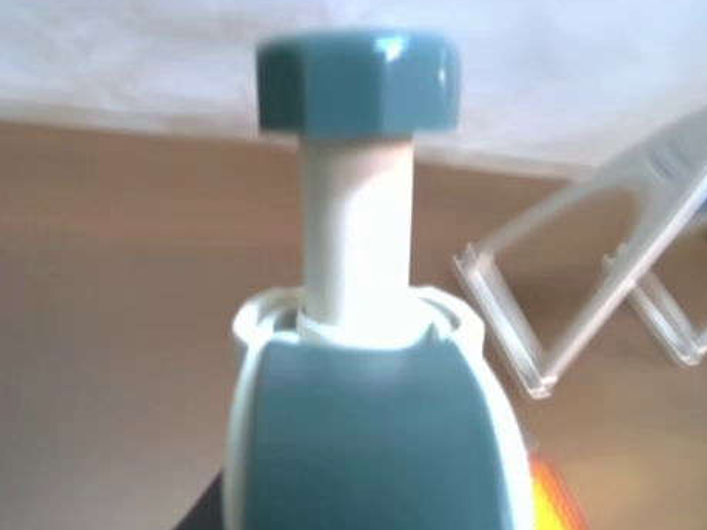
| farther target (pixel <221, 325>, pixel <561, 103>) | Pixel <561, 103>. |
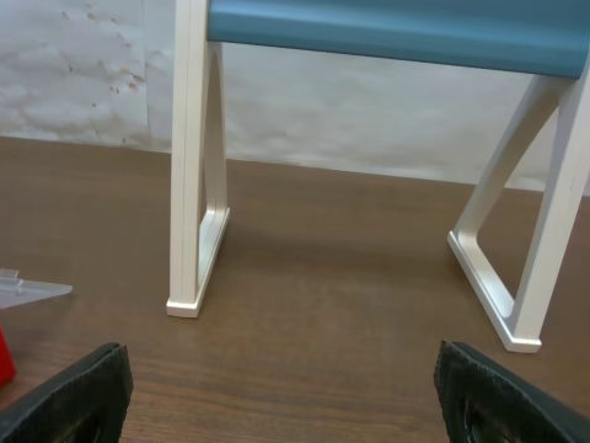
| farther target (pixel <508, 233>, pixel <183, 133>) | Pixel <508, 233>. |
